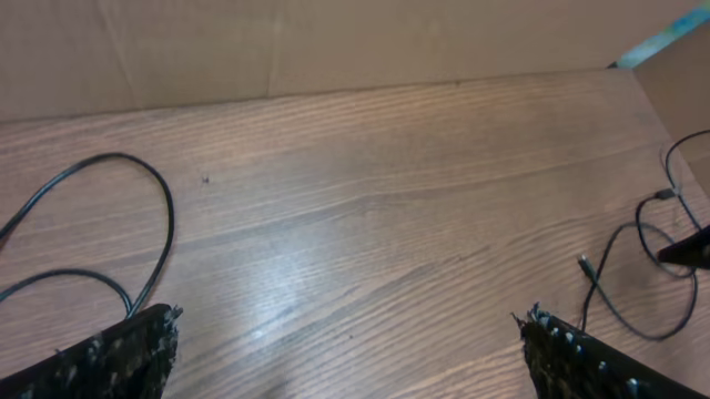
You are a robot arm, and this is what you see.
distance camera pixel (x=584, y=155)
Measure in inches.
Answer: Maybe 23.6 in.
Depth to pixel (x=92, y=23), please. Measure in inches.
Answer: About 11.7 in from the camera.
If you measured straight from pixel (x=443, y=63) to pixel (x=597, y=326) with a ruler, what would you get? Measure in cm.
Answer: About 42.3 cm, straight-line.
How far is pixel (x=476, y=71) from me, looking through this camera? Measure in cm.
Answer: Its depth is about 56.2 cm.
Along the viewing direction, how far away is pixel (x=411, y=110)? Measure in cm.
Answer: Around 52.2 cm.
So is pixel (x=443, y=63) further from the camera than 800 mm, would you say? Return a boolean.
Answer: False
